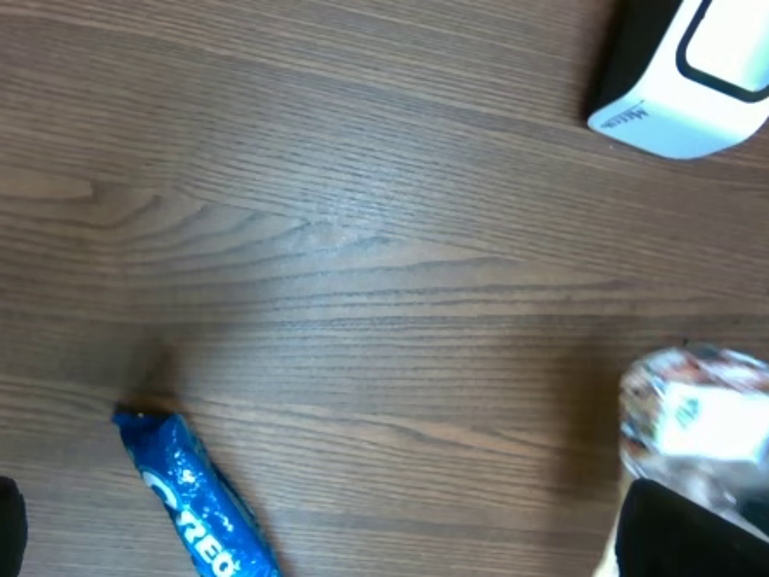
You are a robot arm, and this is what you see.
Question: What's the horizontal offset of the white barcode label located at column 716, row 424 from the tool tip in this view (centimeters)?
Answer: right: 22.3

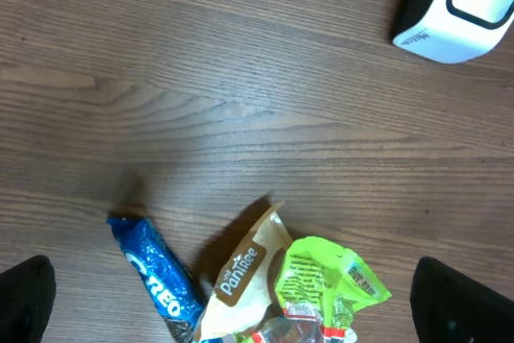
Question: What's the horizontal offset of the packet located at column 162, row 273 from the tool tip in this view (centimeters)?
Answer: left: 6.3

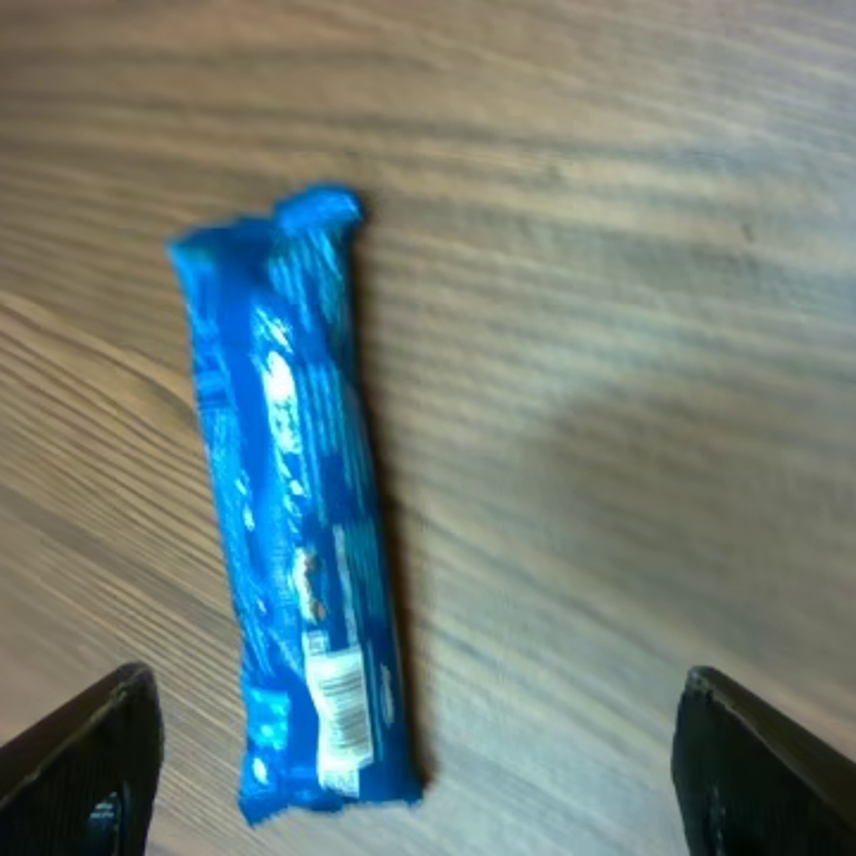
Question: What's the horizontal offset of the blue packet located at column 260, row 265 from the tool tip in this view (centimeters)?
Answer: left: 4.4

